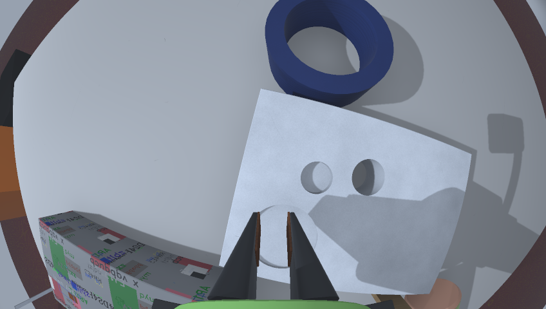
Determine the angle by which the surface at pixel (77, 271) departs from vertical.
90 deg
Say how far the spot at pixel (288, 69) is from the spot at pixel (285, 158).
6 cm
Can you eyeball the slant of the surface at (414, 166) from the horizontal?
0 deg
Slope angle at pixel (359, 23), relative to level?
90 deg
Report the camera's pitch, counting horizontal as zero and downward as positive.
87 deg
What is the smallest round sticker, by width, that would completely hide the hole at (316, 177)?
2 cm
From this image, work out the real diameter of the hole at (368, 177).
3 cm
